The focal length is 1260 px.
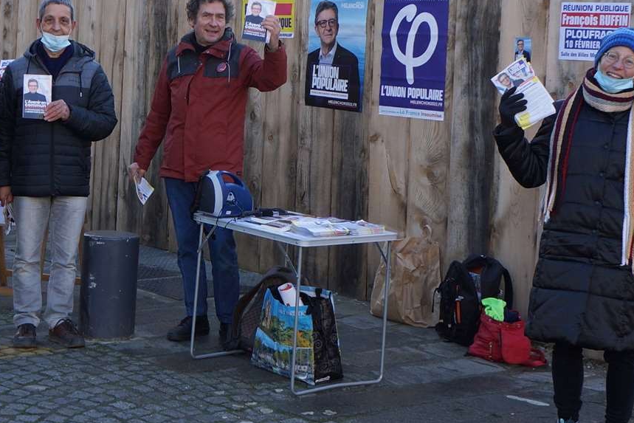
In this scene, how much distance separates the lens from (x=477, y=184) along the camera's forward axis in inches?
297

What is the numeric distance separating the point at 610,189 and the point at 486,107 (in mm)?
2523

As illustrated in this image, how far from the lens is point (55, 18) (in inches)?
258

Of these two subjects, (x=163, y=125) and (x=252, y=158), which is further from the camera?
(x=252, y=158)

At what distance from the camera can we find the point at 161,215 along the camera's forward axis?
9811 mm

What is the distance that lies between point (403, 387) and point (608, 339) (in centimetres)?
159

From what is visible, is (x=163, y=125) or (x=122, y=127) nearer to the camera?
(x=163, y=125)

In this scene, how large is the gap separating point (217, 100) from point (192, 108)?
0.48 ft

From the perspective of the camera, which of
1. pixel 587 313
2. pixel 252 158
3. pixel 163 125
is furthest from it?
pixel 252 158

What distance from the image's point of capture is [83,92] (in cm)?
664

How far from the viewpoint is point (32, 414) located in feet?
18.0

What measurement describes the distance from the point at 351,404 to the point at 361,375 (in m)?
0.55

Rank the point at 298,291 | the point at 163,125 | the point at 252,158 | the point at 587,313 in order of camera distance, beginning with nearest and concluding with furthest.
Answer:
the point at 587,313 < the point at 298,291 < the point at 163,125 < the point at 252,158

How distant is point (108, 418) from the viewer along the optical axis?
5495mm

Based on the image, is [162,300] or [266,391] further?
[162,300]

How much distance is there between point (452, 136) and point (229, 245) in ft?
5.22

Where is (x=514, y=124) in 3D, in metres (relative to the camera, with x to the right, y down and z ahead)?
(0.81, -0.36, 5.21)

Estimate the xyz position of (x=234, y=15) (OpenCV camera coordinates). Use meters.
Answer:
(-0.59, -1.39, 8.83)

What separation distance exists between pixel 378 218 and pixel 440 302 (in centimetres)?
91

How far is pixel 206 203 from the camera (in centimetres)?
661

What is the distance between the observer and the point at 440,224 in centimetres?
776

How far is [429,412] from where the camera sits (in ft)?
19.5

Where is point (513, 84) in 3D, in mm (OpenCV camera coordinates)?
(812, -527, 5224)
